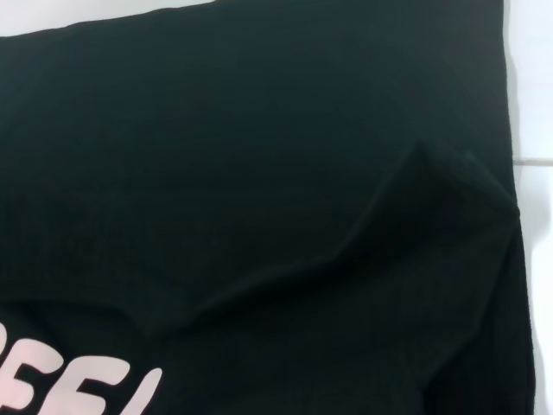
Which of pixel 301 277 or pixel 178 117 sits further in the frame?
pixel 178 117

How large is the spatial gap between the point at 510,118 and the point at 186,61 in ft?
0.873

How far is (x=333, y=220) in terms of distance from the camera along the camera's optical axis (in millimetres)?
295

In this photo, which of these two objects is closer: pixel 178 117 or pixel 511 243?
pixel 511 243

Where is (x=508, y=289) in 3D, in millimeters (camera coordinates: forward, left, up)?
(243, -104, -37)

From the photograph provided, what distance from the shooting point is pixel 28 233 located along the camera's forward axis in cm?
35.2

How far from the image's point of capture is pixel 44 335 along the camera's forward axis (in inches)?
11.53

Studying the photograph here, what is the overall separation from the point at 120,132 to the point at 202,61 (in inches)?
3.78

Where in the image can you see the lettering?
[71, 378]

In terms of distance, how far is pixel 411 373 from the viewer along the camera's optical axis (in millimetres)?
228

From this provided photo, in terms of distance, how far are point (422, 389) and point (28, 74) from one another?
0.456 metres

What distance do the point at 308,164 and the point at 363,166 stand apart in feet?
0.114

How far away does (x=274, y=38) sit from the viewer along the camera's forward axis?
44.1 centimetres

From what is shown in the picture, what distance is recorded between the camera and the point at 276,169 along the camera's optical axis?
1.098 ft

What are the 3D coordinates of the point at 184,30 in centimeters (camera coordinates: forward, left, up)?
(48.6, 9.0, 16.5)

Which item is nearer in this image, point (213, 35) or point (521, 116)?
point (521, 116)

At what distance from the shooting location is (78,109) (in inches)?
17.36

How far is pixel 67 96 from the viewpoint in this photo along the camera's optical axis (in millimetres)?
459
